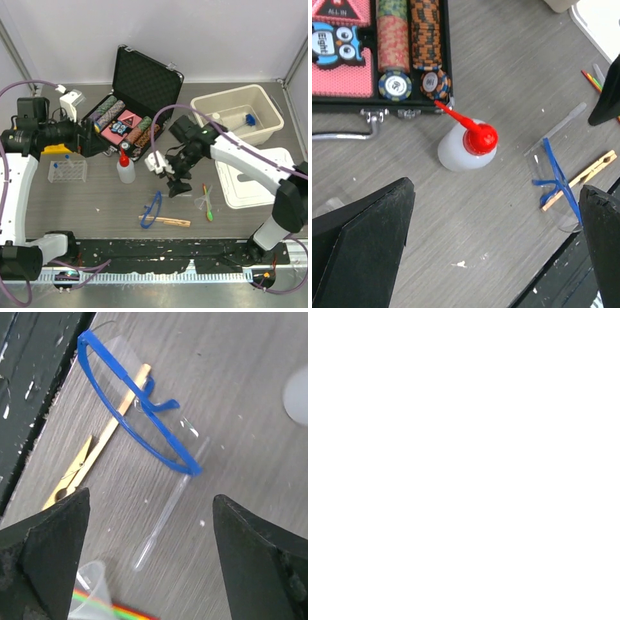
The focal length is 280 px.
Looking down from my wrist, is the red-capped white squeeze bottle at [458, 150] off to my left? Answer: yes
200mm forward along the gripper axis — would that still leave it short of the red-capped white squeeze bottle at [458, 150]? Answer: no
